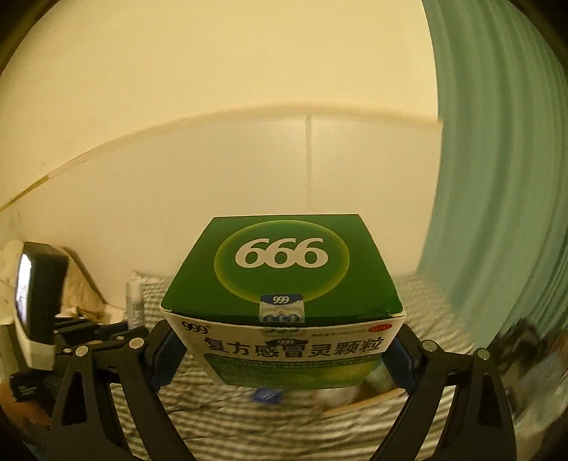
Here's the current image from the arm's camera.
Q: Tell me by how much the spot at pixel [379, 239] is farther from the camera than the green medicine box at [282, 280]. Answer in mm. Format: JSON
A: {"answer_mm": 453}
Q: How much distance separates the camera from the spot at pixel [261, 367] in mm? Format: JSON
A: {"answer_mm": 80}
Q: How far is the spot at pixel [435, 181] from where the picture was taken in mm? Format: JSON
A: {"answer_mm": 447}
